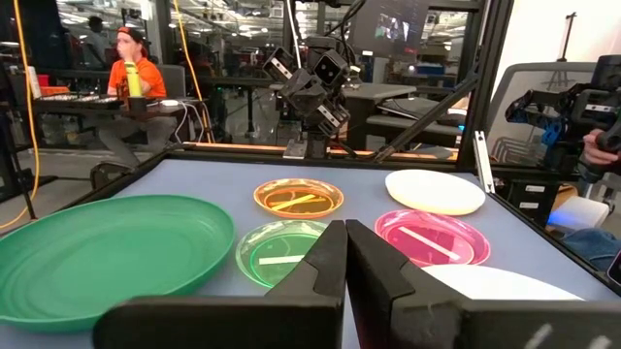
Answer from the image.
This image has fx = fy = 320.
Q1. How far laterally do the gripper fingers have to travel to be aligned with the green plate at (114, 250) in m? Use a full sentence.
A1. I need to move sideways to line up with the green plate at (114, 250), and the move is 0.263 metres left.

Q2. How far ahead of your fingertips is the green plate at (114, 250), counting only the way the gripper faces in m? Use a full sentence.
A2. The approach-axis offset between the TCP and the green plate at (114, 250) is 0.242 metres.

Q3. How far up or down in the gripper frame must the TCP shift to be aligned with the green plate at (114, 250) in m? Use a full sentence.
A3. In the gripper frame, the green plate at (114, 250)'s up/down displacement from the approach line is 0.166 metres down.

